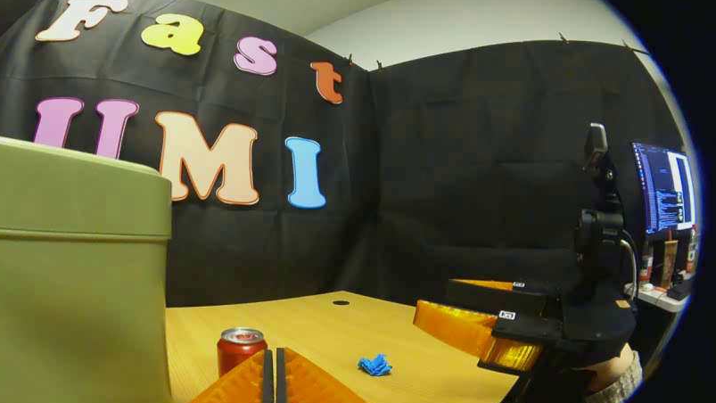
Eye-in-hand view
Which is the far one, the red pop can seen at (x=240, y=347) or the blue crumpled paper seen at (x=374, y=365)?
The blue crumpled paper

Point (x=347, y=188) — depth, in millimeters?
1121 millimetres

Let me check the distance from the blue crumpled paper seen at (x=374, y=365) to point (x=384, y=222). In millimeters, please.
871 millimetres

Which sits closer to the camera, point (x=150, y=77) or point (x=290, y=14), in this frame?
Point (x=150, y=77)

